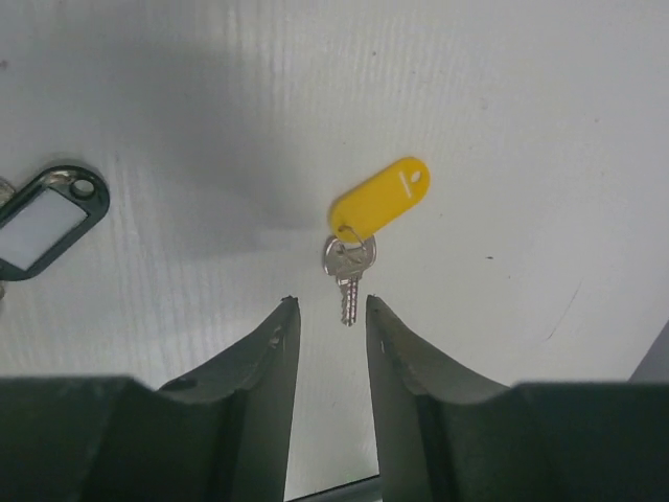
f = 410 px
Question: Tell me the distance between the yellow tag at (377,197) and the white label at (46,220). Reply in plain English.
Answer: The white label at (46,220) lies at a distance from the yellow tag at (377,197) of about 12.0 cm.

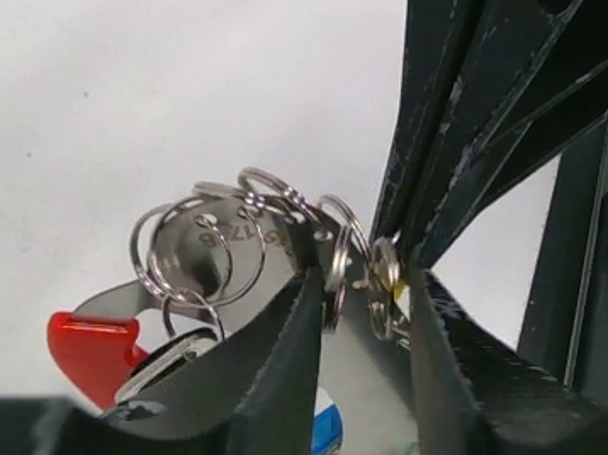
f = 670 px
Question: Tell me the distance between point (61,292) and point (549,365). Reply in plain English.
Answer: Point (549,365) lies at a distance from point (61,292) of about 23.6 cm.

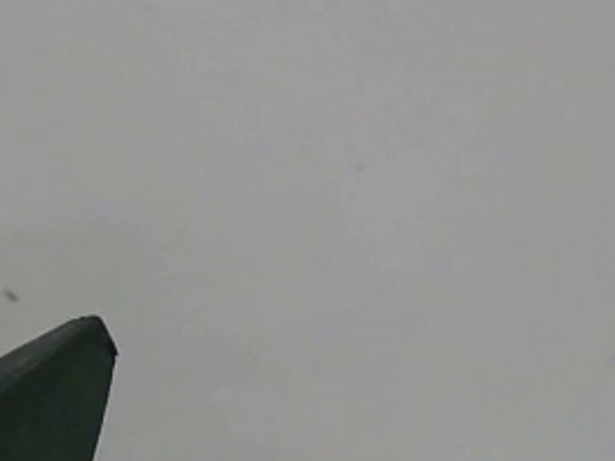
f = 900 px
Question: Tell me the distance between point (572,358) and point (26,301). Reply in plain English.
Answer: Point (26,301) lies at a distance from point (572,358) of about 19.2 cm.

